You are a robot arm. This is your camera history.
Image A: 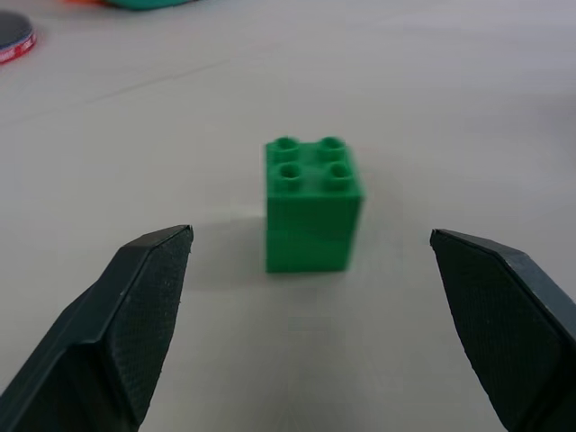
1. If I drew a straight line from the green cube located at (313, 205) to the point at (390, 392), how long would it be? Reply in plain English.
6 centimeters or so.
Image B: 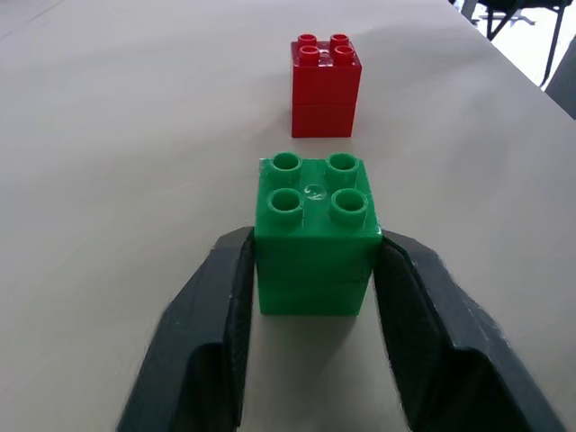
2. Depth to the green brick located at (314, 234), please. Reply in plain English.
Somewhere near 9 centimeters.
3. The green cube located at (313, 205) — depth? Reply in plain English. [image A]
The camera is 12 centimeters from the green cube located at (313, 205).
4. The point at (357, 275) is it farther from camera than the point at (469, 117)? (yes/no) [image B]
No.
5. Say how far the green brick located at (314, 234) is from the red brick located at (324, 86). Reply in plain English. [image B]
The distance is about 10 centimeters.
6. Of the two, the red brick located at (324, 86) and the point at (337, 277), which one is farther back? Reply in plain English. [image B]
The red brick located at (324, 86) is the more distant one.
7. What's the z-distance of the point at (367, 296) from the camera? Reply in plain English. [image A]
Looks like 13 centimeters.
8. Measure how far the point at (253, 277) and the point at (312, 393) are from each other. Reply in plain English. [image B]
It's about 3 centimeters.
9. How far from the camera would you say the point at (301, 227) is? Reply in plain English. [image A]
It's about 12 centimeters away.
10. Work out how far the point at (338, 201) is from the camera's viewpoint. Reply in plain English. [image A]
12 centimeters.
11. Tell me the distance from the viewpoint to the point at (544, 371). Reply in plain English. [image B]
Close to 9 centimeters.
